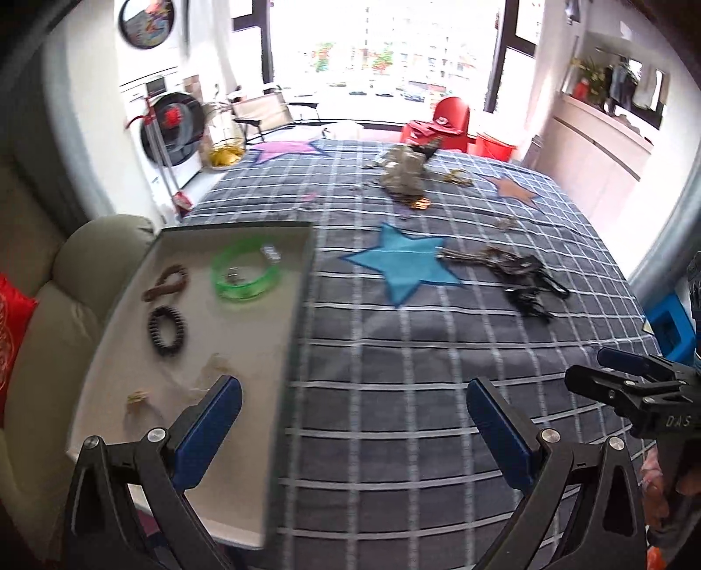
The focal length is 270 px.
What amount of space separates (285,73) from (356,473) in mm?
2367

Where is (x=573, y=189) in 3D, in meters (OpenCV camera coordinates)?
(1.500, -0.753, 1.272)

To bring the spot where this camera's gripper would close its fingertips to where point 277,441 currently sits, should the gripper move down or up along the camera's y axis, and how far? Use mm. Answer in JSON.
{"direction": "down", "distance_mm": 59}

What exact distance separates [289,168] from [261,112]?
134.9 cm

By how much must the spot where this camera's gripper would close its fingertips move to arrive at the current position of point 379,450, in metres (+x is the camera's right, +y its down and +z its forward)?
(0.019, 0.075, 0.044)

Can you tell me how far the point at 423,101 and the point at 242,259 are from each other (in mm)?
2176

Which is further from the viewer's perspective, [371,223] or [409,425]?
[371,223]

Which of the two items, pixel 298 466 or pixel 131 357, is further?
pixel 131 357

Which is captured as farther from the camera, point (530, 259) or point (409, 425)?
point (530, 259)

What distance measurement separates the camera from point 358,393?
20.3 centimetres

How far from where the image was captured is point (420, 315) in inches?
9.77

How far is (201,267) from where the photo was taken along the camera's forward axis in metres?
0.275

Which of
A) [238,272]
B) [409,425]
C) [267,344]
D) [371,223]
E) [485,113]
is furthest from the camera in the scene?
[485,113]

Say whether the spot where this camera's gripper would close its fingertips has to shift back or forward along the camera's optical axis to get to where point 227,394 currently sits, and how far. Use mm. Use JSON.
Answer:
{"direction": "back", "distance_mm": 37}

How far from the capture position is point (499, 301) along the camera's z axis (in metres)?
0.264

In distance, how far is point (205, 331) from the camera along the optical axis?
22.7 cm

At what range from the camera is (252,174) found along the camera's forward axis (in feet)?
1.414

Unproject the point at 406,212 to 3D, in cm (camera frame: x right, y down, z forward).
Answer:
(7.3, -12.0, 35.4)

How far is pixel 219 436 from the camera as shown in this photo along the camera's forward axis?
0.268 feet

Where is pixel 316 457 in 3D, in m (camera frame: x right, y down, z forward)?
(-0.027, 0.113, 0.171)

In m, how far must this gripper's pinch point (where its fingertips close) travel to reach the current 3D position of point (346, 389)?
0.082

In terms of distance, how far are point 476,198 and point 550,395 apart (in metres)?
0.331

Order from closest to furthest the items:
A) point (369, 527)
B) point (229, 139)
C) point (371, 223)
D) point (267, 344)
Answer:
point (369, 527), point (267, 344), point (371, 223), point (229, 139)

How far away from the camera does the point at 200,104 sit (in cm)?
118.7

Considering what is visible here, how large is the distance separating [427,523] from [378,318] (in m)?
0.181

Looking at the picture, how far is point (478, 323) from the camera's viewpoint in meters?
0.244

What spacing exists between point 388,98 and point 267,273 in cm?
215.3
